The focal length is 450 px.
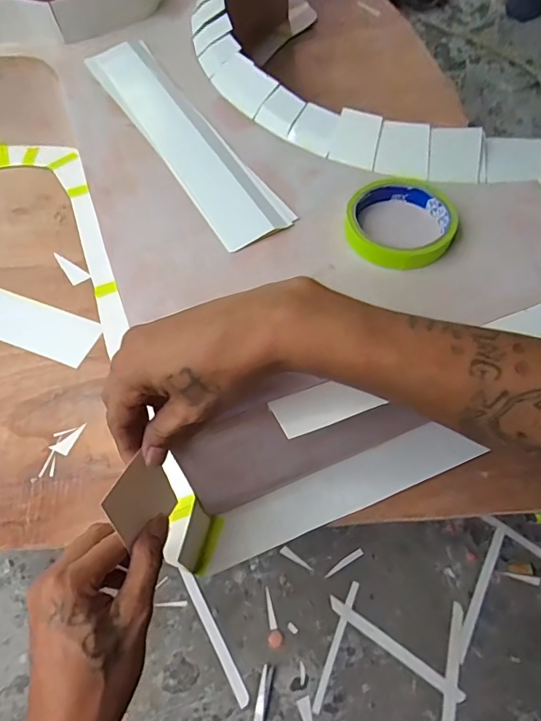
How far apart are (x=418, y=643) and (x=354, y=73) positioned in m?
0.86

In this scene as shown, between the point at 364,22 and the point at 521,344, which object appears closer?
the point at 521,344

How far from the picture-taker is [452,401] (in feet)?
0.76

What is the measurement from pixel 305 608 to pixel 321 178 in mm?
522

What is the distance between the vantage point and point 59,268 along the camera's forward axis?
1.870 ft

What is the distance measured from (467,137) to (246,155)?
0.21 meters

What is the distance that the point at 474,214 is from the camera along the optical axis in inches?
15.15

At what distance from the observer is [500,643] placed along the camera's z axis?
22.35 inches

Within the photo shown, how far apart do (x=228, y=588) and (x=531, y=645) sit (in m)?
0.39

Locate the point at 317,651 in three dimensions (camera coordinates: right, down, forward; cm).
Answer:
(5.9, 36.5, 56.8)

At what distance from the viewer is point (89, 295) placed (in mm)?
543

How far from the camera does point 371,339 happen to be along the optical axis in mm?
233

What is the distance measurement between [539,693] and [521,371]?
54.3 cm

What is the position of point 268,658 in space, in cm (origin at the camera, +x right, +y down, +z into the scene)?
(-0.2, 37.3, 56.6)

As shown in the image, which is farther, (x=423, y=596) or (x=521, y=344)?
(x=423, y=596)

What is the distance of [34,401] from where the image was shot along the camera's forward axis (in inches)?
19.01

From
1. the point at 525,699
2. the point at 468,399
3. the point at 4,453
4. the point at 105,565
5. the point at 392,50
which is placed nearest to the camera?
the point at 468,399

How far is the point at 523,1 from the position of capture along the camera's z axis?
1.24m

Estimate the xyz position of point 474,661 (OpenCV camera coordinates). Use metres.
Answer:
(0.251, 0.371, 0.558)

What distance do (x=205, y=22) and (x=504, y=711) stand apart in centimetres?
91.0

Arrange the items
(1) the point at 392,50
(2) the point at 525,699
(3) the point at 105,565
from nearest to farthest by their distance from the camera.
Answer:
(3) the point at 105,565
(2) the point at 525,699
(1) the point at 392,50

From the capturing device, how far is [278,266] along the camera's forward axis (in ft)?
1.26

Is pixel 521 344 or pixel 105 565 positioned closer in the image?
pixel 521 344
